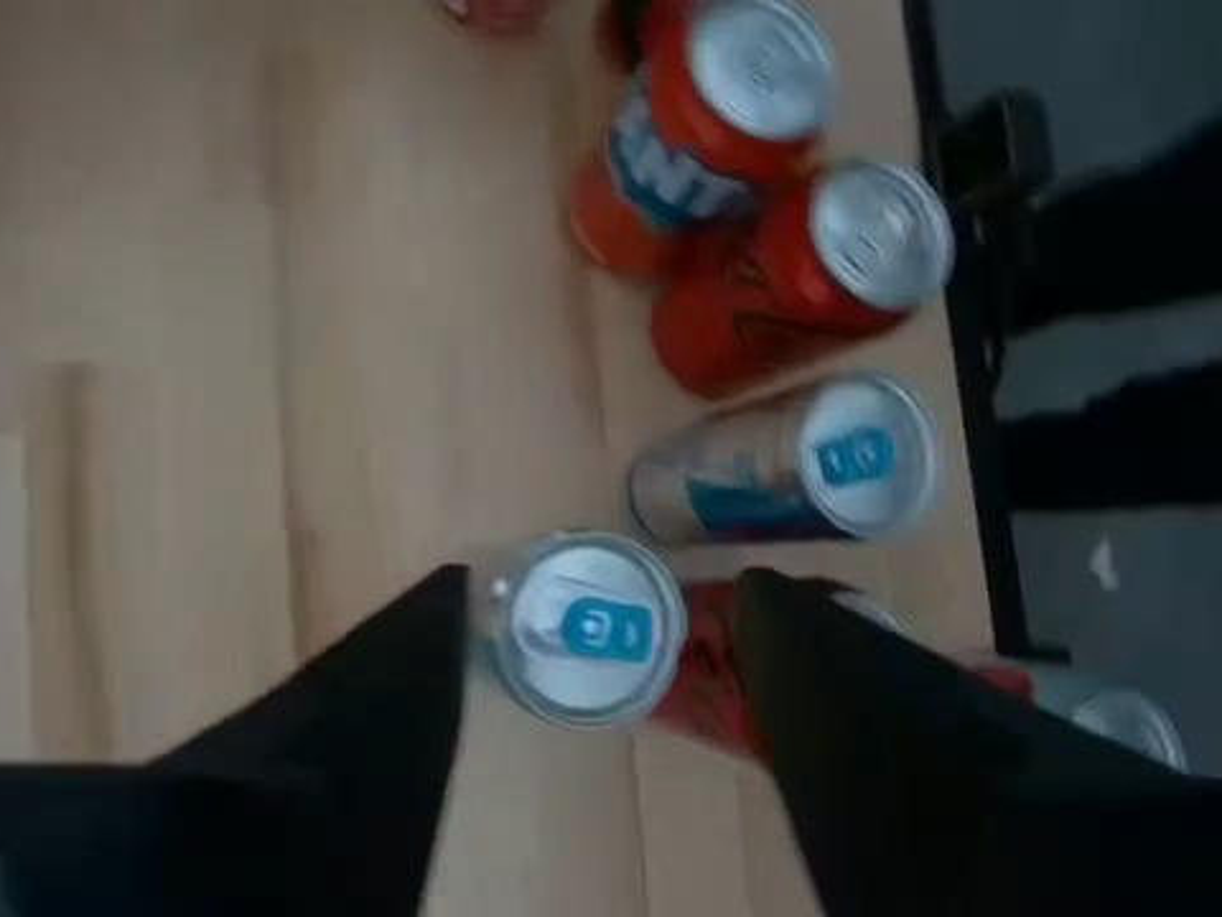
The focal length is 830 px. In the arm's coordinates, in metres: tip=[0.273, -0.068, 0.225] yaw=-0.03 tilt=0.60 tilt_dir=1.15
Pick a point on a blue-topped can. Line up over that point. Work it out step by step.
Blue-topped can: at (584, 625)
Going straight down, the gripper lands at: (415, 629)
Error right in the picture ≈ 0.029 m
Error up in the picture ≈ 0.000 m
Picture right, in the arm's axes = (cos(yaw), sin(yaw)) = (cos(-0.03), sin(-0.03)) = (1.000, -0.030)
Picture up, in the arm's axes = (-sin(yaw), cos(yaw)) = (0.030, 1.000)
Move = error right * picture right + error up * picture up = 0.029 * (1.000, -0.030) + 0.000 * (0.030, 1.000) = (0.029, -0.001) m
Goal = tip + move = (0.273, -0.068) + (0.029, -0.001) = (0.302, -0.069) m
Distance to move = sqrt(0.029^2 + (-0.001)^2) = 0.029 m
Already lined up (within 0.02 m)? 0.029 >= 0.02, so no
